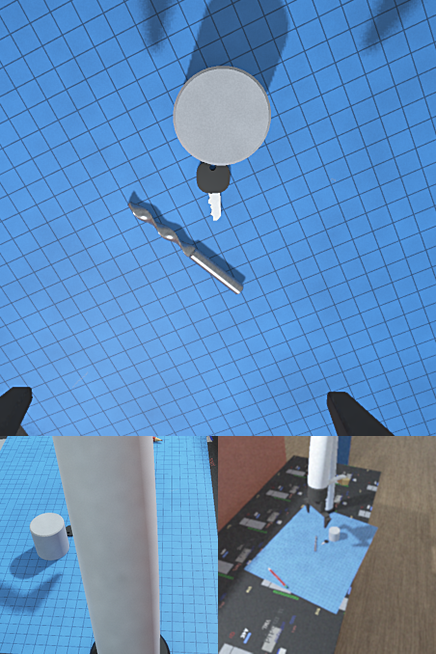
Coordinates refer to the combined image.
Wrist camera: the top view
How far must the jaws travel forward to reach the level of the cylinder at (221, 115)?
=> Approx. 8.6 centimetres.
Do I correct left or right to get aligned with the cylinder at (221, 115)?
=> Right, judging by the image.
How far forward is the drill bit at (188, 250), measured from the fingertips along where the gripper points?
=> Approximately 13.4 centimetres.
